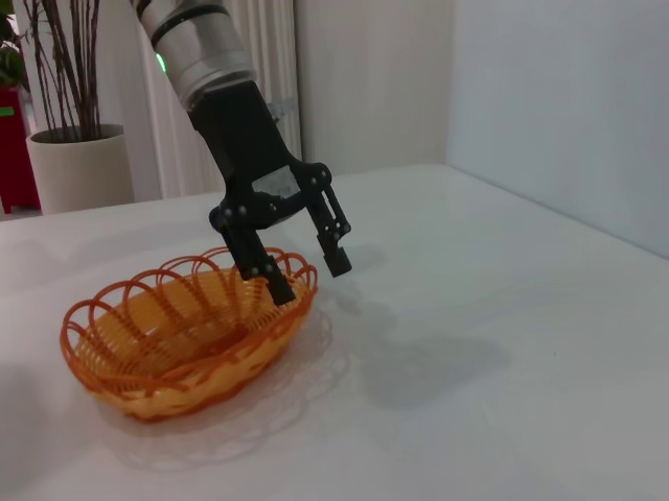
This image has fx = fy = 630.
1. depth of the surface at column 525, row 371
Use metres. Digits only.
0.428
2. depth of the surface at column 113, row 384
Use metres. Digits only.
0.358
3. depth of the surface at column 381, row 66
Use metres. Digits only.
1.350
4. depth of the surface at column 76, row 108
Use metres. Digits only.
2.086
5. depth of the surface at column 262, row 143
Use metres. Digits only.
0.376
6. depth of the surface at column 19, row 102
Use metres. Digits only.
2.476
